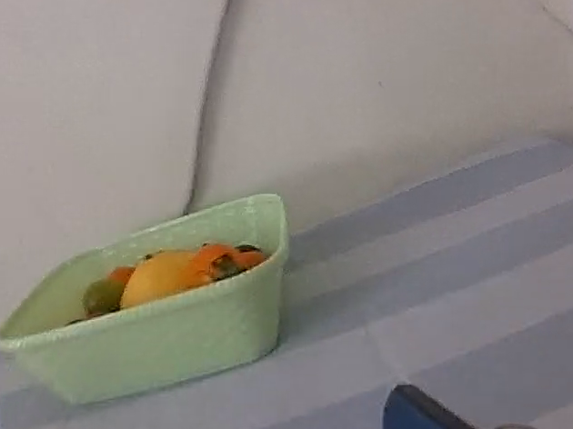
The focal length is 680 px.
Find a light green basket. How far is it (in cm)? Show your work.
Pixel: (210, 330)
Edges: (12, 356), (283, 267)
Span in the image = √((283 − 12)² + (356 − 267)²) = 285 px
True span ≈ 15.2 cm
Depth = focal length × true span / span in the image = 680 × 15.2 / 285 = 36.3 cm
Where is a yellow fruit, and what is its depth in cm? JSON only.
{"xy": [159, 276], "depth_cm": 35.7}
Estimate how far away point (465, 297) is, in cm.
32.8
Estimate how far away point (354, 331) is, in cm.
34.2
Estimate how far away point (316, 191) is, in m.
0.533
